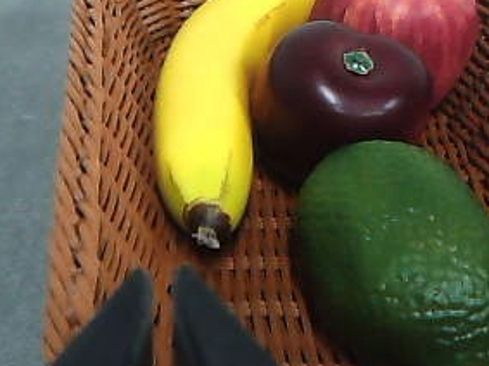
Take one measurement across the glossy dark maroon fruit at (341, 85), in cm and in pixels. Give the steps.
Physical size ≈ 6.1 cm
Endpoints: (257, 115), (418, 58)
Size in the image = √((418 - 257)² + (115 - 58)²) = 171 px
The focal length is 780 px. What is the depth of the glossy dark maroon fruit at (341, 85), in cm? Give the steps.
Depth = focal length × physical size / size in the image = 780 × 6.1 / 171 = 27.8 cm
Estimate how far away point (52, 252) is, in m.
0.215
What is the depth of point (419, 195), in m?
0.231
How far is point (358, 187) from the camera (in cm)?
24.0
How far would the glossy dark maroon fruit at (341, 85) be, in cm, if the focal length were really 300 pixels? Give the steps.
Depth = focal length × physical size / size in the image = 300 × 6.1 / 171 = 10.7 cm
